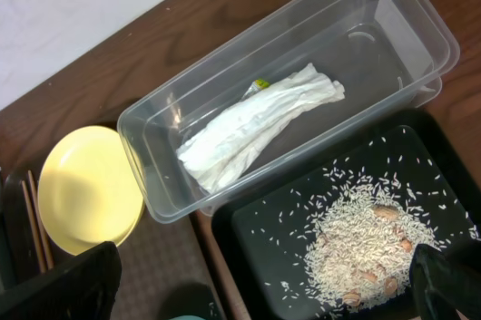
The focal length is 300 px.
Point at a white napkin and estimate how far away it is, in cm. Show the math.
Position in the image: (224, 148)
Edges: (191, 174), (322, 74)
Apparent span = √((322 − 191)² + (174 − 74)²) = 165 px
Physical span ≈ 19.4 cm
Distance = focal length × physical span ÷ apparent span = 300 × 19.4 ÷ 165 = 35.3 cm
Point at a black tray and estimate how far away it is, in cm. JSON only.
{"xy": [260, 259], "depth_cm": 36.5}
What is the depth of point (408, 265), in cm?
31.9
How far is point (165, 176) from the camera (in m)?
0.335
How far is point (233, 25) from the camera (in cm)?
40.6
